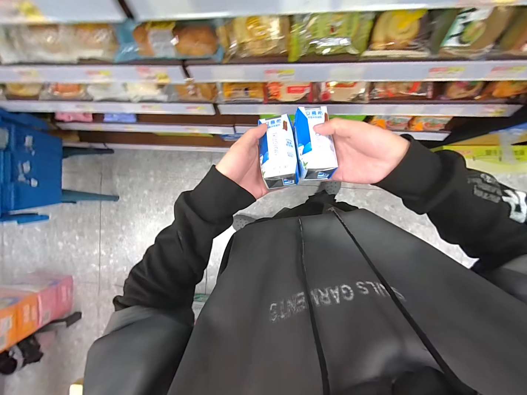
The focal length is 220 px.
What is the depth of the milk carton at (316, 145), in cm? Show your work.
Endpoints: (311, 107), (319, 180)
Real span ≈ 10.4 cm
Span in the image = √((319 − 311)² + (180 − 107)²) = 73 px
Distance from the camera = focal length × real span / span in the image = 220 × 10.4 / 73 = 31.3 cm
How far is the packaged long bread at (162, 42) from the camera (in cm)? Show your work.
Endpoints: (117, 42), (218, 40)
Real span ≈ 20.7 cm
Span in the image = √((218 − 117)² + (42 − 40)²) = 101 px
Distance from the camera = focal length × real span / span in the image = 220 × 20.7 / 101 = 45.1 cm
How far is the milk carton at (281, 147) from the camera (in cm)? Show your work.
Endpoints: (272, 118), (282, 188)
Real span ≈ 10.2 cm
Span in the image = √((282 − 272)² + (188 − 118)²) = 71 px
Distance from the camera = focal length × real span / span in the image = 220 × 10.2 / 71 = 31.6 cm
